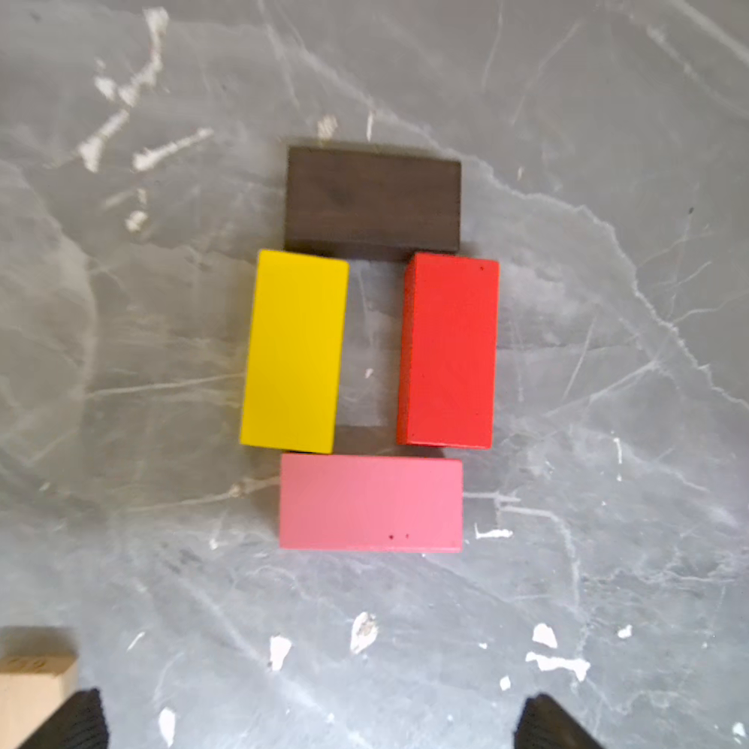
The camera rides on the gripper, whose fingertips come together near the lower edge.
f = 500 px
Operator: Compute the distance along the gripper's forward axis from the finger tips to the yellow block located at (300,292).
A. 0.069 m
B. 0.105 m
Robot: B
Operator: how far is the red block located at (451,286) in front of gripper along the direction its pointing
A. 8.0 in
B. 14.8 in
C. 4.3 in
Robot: C
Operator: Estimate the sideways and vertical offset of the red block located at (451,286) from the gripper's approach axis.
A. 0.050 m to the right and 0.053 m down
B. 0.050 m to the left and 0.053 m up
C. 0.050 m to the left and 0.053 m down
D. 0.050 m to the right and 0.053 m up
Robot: D
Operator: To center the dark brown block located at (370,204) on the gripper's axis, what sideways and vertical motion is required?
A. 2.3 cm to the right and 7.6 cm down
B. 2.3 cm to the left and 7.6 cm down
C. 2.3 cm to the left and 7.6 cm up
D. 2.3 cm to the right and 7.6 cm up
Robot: D
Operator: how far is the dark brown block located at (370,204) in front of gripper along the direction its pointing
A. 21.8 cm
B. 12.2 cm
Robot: B
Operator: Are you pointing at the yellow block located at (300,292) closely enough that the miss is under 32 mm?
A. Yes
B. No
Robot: B
